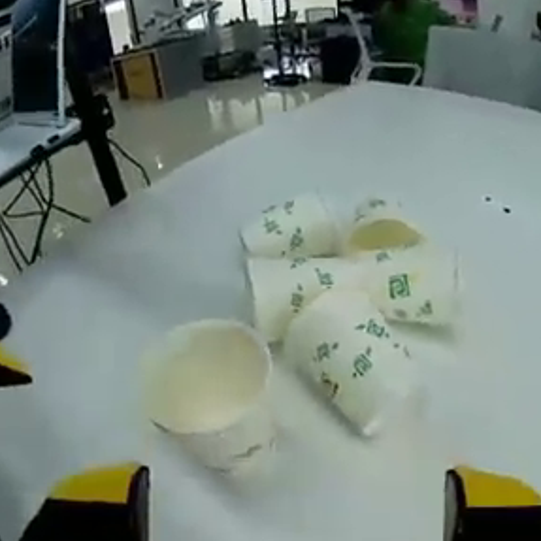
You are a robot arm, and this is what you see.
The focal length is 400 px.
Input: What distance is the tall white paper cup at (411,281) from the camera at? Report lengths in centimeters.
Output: Approximately 28.9cm.
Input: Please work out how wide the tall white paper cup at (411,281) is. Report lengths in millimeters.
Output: I'd estimate 71mm.
